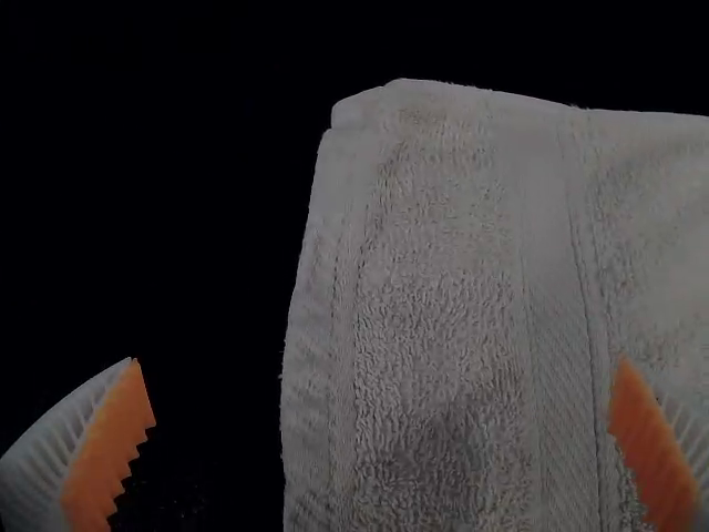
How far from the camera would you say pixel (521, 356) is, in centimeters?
16.2 centimeters

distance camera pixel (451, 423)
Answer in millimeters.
154 millimeters

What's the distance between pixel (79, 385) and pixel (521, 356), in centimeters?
12.7 centimeters

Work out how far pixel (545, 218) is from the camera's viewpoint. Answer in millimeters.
180 millimeters

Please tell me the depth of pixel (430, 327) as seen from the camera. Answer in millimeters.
164 millimeters

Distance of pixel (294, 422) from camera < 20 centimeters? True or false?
true

